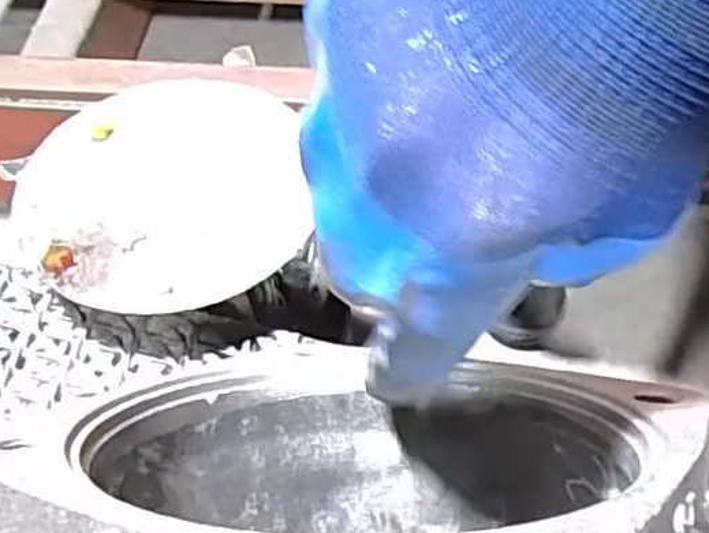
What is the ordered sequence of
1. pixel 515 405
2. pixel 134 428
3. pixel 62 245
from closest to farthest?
1. pixel 134 428
2. pixel 515 405
3. pixel 62 245

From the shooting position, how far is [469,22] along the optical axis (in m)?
0.178

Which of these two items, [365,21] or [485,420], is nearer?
[365,21]

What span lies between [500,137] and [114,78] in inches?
23.33

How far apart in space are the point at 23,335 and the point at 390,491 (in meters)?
0.268

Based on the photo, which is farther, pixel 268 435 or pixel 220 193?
pixel 220 193

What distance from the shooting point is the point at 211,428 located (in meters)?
0.263

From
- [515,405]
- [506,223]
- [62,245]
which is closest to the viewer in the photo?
[506,223]

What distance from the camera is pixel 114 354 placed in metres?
0.459

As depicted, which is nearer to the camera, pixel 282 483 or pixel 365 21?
pixel 365 21

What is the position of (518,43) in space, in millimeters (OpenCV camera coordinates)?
(33, -45, 175)

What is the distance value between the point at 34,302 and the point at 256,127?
156 millimetres

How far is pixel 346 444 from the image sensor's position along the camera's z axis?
11.17 inches

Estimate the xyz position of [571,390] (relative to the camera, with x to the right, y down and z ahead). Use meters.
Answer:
(0.063, 0.036, 0.250)

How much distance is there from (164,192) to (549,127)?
32.7 centimetres

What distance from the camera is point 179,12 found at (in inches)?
35.45

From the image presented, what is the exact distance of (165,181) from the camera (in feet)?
1.547

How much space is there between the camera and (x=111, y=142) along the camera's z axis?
1.623 ft

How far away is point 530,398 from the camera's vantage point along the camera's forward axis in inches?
10.20

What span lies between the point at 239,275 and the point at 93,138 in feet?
0.448

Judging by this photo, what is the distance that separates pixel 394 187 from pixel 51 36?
0.700 m

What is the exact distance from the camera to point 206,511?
26.0 centimetres

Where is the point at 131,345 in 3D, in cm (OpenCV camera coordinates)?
(-11.9, 4.2, 46.2)
